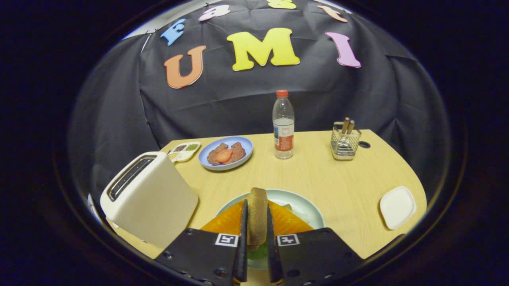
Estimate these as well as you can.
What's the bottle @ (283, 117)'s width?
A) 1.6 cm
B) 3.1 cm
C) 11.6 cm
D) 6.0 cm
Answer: D
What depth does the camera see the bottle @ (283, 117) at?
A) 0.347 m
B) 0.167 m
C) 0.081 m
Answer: A
